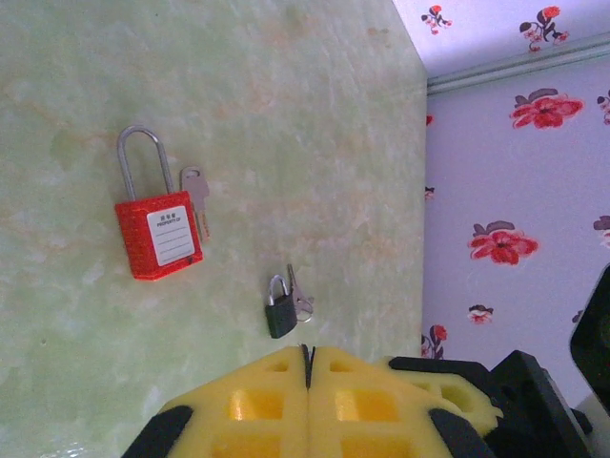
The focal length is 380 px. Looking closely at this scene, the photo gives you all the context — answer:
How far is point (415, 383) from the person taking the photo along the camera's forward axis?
131 mm

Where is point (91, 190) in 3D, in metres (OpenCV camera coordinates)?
(-0.114, -0.020, 0.199)

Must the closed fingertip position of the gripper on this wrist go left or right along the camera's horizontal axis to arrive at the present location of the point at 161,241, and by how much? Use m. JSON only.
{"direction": "left", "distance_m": 0.082}

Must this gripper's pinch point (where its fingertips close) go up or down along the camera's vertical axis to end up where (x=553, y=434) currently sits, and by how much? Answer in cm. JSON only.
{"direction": "down", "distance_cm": 3.8}

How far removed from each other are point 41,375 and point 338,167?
345mm

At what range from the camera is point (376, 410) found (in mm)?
72

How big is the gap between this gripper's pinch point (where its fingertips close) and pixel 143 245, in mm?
143

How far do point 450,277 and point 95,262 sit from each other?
0.687 m

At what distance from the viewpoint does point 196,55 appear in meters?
0.265

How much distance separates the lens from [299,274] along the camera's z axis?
365mm

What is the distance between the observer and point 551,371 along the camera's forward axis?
0.632m

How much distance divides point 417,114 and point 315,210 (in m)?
0.459

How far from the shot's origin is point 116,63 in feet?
0.703

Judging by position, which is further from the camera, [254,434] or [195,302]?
[195,302]

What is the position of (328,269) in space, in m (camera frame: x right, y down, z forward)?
(0.026, 0.045, 0.413)

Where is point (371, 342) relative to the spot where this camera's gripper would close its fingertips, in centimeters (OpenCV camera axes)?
(8.8, 12.2, 40.7)

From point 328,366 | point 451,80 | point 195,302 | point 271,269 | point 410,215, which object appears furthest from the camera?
point 451,80

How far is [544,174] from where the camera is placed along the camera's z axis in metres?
0.700

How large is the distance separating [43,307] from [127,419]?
0.266 ft

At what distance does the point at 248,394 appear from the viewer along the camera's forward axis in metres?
0.070

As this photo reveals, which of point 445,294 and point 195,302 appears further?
point 445,294

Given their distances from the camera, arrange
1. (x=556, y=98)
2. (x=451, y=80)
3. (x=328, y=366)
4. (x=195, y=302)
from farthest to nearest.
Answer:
(x=451, y=80) → (x=556, y=98) → (x=195, y=302) → (x=328, y=366)

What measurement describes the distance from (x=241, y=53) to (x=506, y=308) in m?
0.640

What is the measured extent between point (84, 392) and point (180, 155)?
0.149 metres

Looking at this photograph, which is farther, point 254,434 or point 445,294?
point 445,294

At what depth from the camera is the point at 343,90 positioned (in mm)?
464

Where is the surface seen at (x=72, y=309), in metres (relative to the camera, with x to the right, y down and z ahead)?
(-0.118, 0.041, 0.189)
